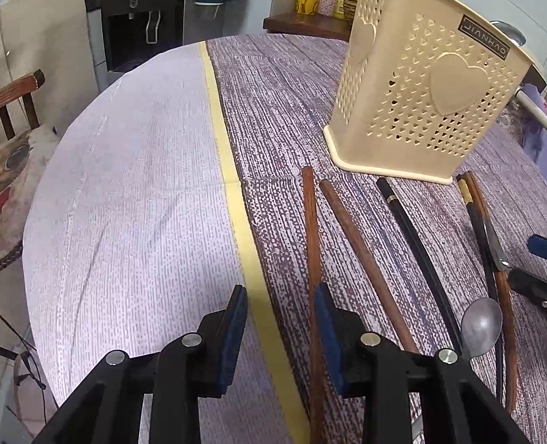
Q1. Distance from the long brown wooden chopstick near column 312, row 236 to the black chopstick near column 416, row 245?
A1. About 7.5cm, straight-line.

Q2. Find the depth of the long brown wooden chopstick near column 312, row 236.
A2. About 15.4cm.

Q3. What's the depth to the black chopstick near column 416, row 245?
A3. Somewhere near 15.9cm.

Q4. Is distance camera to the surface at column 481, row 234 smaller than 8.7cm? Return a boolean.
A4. false

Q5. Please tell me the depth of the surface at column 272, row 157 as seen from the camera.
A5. Roughly 19.2cm from the viewpoint.

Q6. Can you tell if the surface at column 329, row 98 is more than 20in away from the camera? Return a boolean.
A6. false

